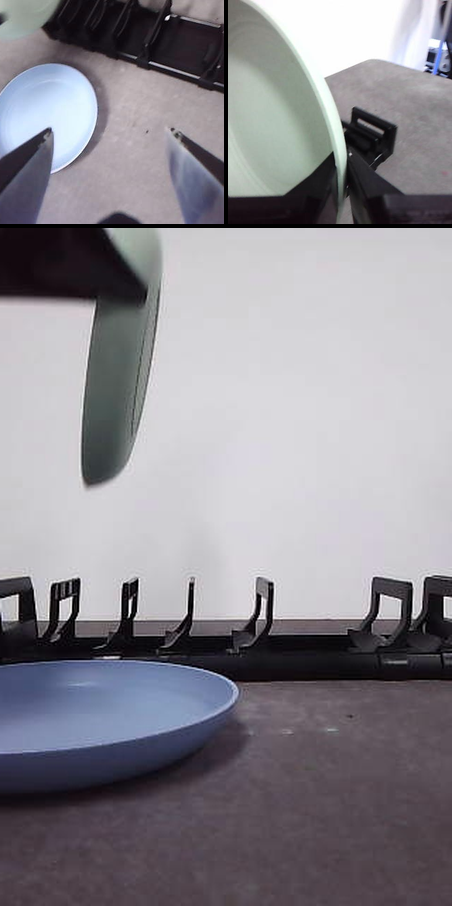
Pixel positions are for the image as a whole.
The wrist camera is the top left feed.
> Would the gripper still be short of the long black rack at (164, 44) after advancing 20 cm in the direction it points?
yes
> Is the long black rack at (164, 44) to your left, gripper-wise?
no
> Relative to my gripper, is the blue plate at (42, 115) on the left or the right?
left
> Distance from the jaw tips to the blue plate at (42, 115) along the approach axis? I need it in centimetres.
37.2
